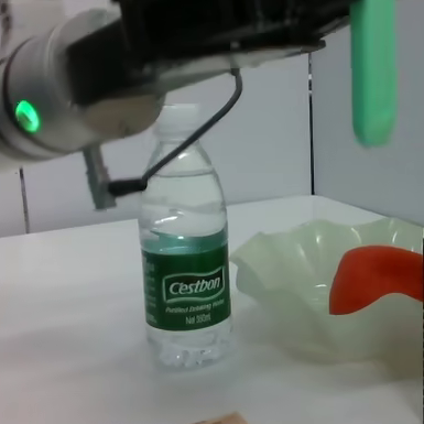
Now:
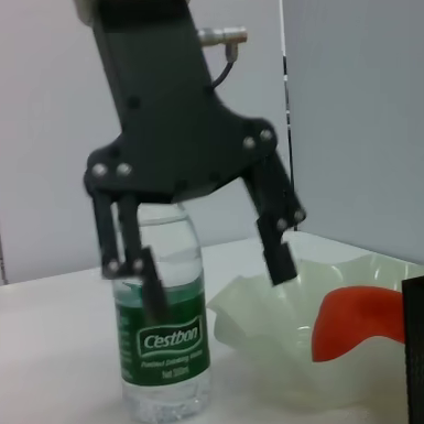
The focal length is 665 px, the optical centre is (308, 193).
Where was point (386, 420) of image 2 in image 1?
[399, 372]
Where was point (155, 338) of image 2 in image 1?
[180, 285]
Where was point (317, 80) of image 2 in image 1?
[342, 44]
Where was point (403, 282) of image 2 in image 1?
out of view
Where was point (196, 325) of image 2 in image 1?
[219, 275]
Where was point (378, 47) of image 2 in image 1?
[405, 12]
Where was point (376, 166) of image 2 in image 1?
[397, 132]
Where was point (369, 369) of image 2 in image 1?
[386, 324]
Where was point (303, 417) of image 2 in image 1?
[319, 368]
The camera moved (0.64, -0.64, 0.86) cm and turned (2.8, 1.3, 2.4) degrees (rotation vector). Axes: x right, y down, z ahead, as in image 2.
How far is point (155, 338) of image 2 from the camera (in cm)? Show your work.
Same point in image 1: (180, 285)
Lens distortion: small
Without the rotation = (180, 285) rotated by (-2.8, -1.3, -2.4) degrees = (168, 325)
Parallax in x = 168 - 155 = 13 px
Pixels from centre = 168 - 308 = -140 px
Depth = (focal length * move right - pixels from centre * move ahead) / parallax = (665 * 0.64 - (-140) * 0.86) / 13 = (425.6 - (-120.4)) / 13 = 546 / 13 = 42.0 cm
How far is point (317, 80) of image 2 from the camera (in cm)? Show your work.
Same point in image 1: (342, 44)
Lens distortion: small
Without the rotation = (342, 44) rotated by (-2.8, -1.3, -2.4) degrees = (321, 77)
Parallax in x = 321 - 317 = 4 px, too small to triangulate
Estimated depth: about 92.5 cm
